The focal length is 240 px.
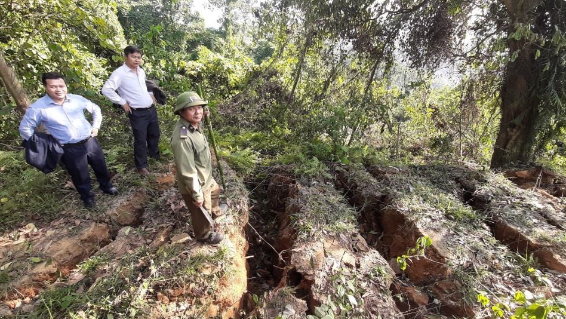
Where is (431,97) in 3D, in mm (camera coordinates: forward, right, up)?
(8696, 5461, 2274)

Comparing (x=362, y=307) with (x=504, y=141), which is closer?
(x=362, y=307)

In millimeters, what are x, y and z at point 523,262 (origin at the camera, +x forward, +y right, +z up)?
(2859, 2899, -1242)

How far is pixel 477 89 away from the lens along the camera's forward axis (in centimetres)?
640

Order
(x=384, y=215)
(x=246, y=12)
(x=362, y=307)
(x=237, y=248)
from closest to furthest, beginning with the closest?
(x=362, y=307), (x=237, y=248), (x=384, y=215), (x=246, y=12)

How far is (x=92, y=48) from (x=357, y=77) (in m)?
6.18

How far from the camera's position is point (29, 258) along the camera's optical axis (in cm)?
261

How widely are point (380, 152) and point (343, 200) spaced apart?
101 inches

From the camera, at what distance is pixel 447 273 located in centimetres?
271

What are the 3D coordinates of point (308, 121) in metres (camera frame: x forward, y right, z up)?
(6.30, 0.69, 1.01)

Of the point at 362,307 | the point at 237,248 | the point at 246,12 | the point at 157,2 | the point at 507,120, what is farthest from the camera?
the point at 157,2

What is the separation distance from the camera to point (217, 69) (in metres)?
8.07

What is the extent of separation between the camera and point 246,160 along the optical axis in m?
4.83

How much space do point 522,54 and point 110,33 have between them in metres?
7.73

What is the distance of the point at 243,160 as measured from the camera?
15.6ft

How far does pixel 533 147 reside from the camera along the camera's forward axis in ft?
17.9

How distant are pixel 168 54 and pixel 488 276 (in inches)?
283

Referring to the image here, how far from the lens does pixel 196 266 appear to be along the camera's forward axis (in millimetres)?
2549

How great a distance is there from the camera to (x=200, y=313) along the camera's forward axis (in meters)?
2.29

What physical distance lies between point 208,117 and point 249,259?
2.07m

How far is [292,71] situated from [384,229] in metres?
5.23

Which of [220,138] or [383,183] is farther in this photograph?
[220,138]

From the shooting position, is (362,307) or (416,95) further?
(416,95)
